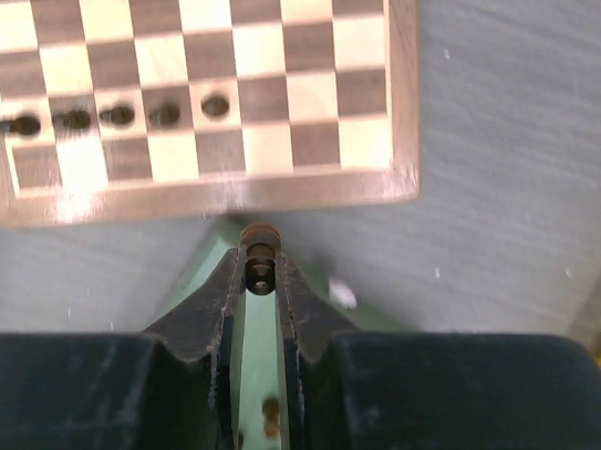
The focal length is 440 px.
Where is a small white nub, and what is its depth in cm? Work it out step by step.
Pixel: (341, 294)
Edges: (329, 286), (357, 301)
Span in the image = √((357 − 329)² + (301 − 286)²) = 32 px
Real span ≈ 2.1 cm
Depth = focal length × real span ÷ span in the image = 440 × 2.1 ÷ 32 = 28.9 cm
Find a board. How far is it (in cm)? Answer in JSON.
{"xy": [147, 81], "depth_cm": 27.1}
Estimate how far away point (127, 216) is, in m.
0.29
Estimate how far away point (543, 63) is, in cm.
28.5
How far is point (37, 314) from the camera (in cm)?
33.3
